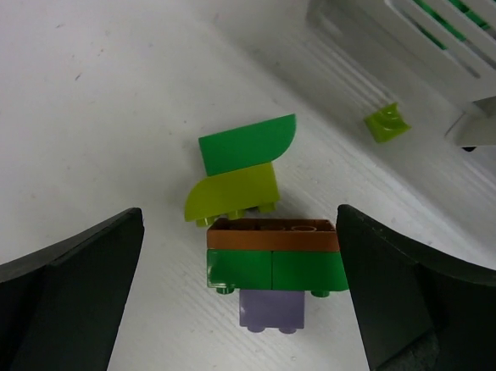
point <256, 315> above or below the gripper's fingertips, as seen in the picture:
Below.
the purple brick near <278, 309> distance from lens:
16 centimetres.
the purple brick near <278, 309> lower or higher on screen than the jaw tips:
Lower.
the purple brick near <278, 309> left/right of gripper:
Right.
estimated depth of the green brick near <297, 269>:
16 centimetres.
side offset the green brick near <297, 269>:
3 centimetres to the right.
